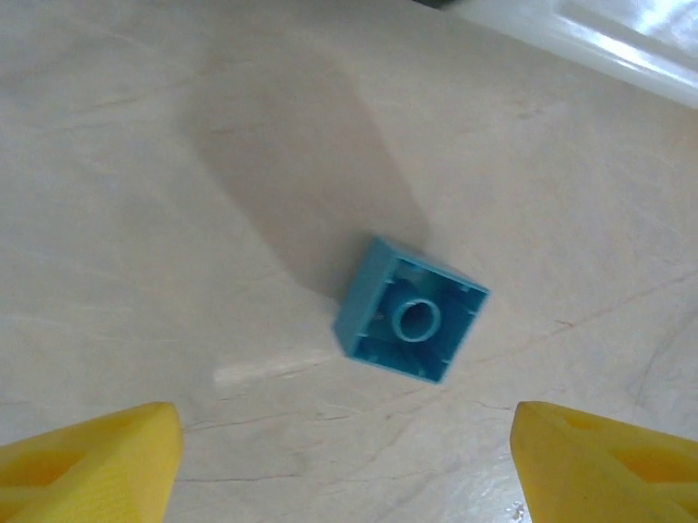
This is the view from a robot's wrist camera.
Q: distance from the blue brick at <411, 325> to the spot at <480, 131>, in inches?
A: The 3D distance between the blue brick at <411, 325> and the spot at <480, 131> comes to 2.4 inches.
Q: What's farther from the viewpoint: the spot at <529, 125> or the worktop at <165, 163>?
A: In this photo, of the spot at <529, 125> and the worktop at <165, 163>, the more distant one is the spot at <529, 125>.
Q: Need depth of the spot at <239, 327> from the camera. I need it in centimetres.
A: In camera coordinates, the spot at <239, 327> has a depth of 12.9 centimetres.
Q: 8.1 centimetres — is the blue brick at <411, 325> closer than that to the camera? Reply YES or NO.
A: NO.
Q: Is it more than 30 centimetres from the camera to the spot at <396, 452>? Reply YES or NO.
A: NO.
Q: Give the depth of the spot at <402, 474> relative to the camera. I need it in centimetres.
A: From the viewpoint of this photo, the spot at <402, 474> is 16.3 centimetres away.
